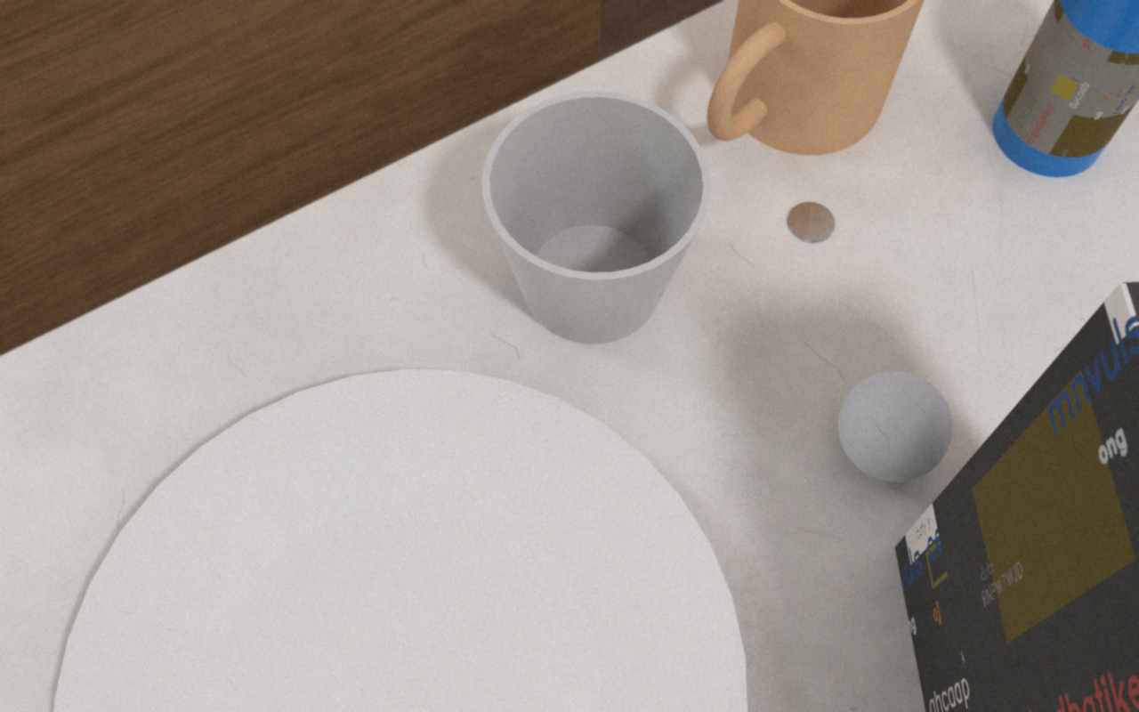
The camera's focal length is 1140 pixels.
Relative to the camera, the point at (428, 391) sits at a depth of 18.0 inches.
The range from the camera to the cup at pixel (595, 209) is 19.6 inches.
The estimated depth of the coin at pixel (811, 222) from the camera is 20.1 inches.
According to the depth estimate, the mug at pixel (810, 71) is 18.9 inches from the camera.
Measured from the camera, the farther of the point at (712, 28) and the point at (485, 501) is the point at (712, 28).
